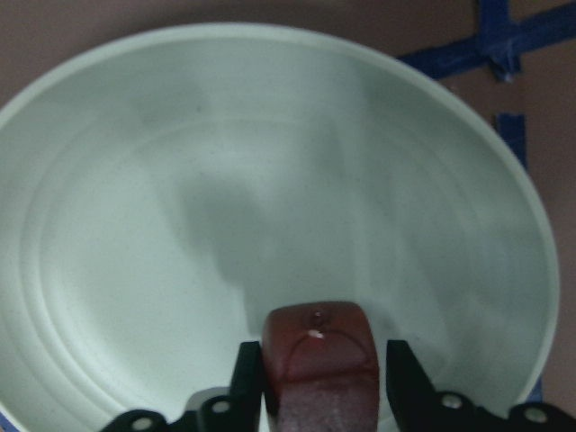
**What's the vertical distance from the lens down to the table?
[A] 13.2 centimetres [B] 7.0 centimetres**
[A]

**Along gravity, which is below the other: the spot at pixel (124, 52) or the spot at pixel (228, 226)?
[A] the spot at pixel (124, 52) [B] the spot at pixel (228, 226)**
[B]

